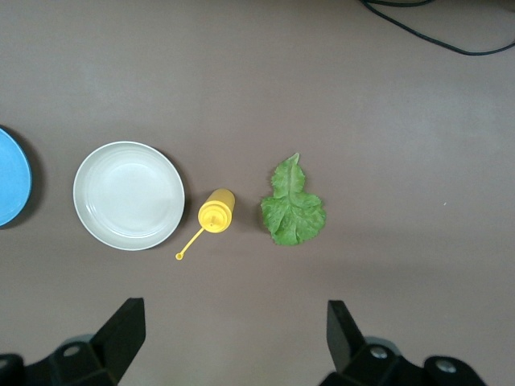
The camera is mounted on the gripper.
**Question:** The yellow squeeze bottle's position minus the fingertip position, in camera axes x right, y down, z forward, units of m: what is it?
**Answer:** -0.051, -0.033, 0.271

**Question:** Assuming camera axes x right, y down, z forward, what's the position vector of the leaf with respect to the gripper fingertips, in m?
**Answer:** 0.074, -0.024, 0.411

